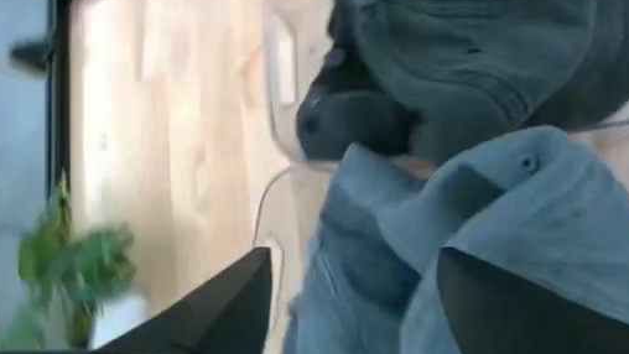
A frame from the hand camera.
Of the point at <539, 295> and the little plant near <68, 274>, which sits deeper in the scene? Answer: the little plant near <68, 274>
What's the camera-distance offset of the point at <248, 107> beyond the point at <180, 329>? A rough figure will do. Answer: 345 millimeters
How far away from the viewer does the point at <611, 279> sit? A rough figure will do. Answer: 111 millimeters
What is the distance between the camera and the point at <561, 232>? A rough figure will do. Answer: 111 millimeters
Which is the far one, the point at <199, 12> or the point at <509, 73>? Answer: the point at <199, 12>
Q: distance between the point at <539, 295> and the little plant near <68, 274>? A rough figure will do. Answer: 381 millimeters
